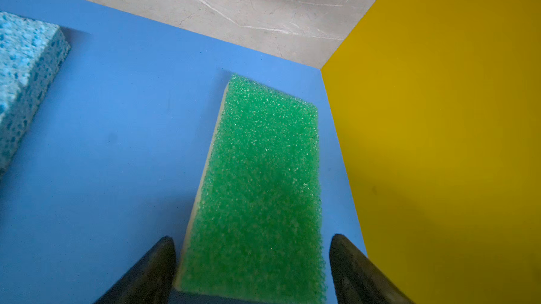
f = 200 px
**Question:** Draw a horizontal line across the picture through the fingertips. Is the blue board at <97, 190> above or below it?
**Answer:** above

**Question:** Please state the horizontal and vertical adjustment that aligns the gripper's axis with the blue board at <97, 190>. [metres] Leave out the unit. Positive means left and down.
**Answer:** [0.075, -0.021]

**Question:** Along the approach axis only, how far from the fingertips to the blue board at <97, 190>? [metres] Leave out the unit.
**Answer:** 0.017

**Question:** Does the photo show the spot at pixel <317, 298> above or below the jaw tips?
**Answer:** below

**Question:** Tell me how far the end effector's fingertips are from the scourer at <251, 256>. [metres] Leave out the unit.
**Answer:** 0.006

